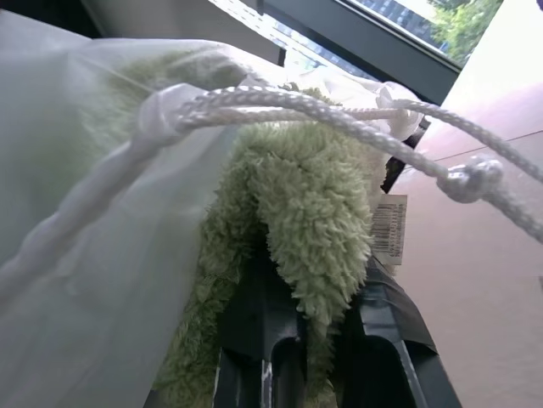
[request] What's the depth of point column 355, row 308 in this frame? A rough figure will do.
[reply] About 6 centimeters.
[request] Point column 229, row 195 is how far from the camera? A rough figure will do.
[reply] The camera is 8 centimeters from point column 229, row 195.
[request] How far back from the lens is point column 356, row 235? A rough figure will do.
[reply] Looks like 6 centimeters.
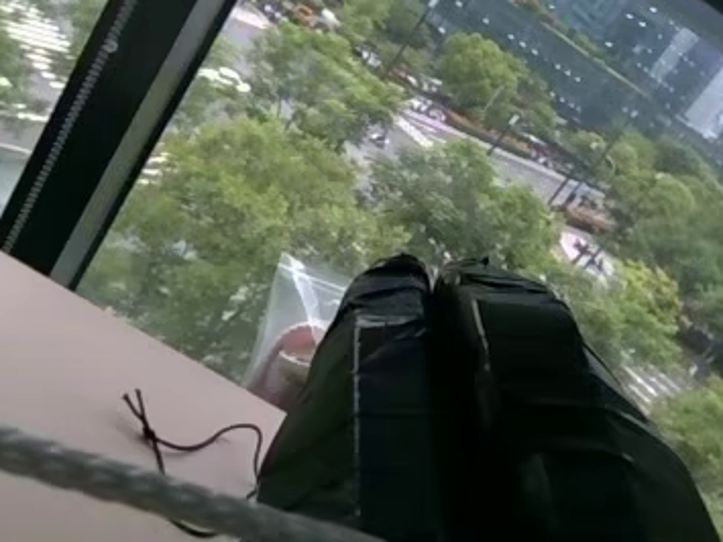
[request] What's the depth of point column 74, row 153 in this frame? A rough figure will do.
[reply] About 94 centimeters.
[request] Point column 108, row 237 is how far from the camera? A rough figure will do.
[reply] The camera is 101 centimeters from point column 108, row 237.
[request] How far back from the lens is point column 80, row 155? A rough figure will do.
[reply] Looks like 94 centimeters.
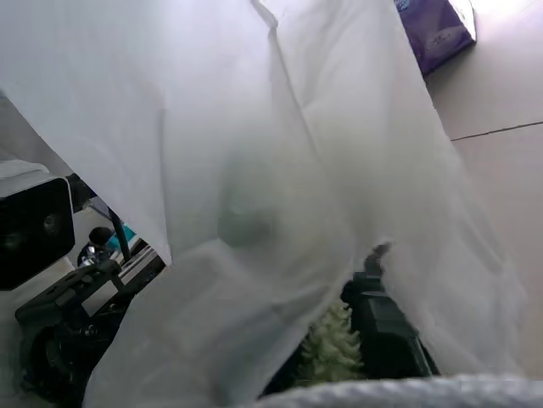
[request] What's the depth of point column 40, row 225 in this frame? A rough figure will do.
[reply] About 13 centimeters.
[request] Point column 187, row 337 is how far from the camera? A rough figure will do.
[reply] The camera is 6 centimeters from point column 187, row 337.
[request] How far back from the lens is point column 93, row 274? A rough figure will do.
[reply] Looks like 14 centimeters.
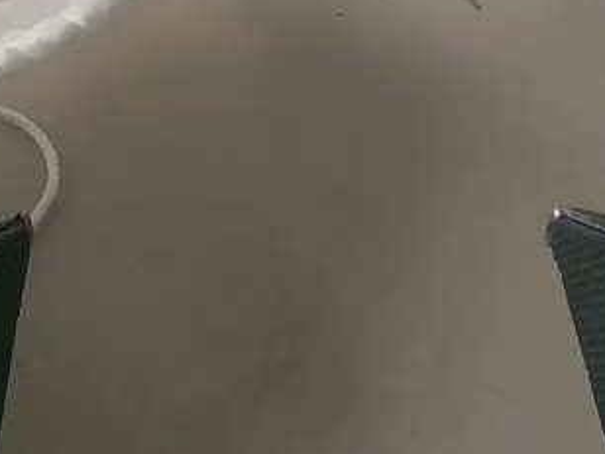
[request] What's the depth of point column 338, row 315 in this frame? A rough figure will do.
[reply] About 17 centimeters.
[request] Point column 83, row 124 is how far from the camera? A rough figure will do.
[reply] The camera is 18 centimeters from point column 83, row 124.
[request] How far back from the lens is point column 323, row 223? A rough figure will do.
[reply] Looks like 18 centimeters.
